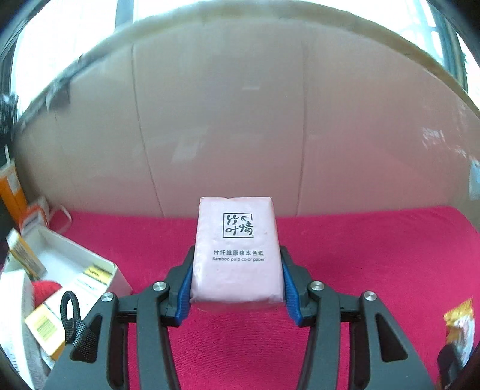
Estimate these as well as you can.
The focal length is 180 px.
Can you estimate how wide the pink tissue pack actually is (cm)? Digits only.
4.2
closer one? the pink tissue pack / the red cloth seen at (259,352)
pink tissue pack
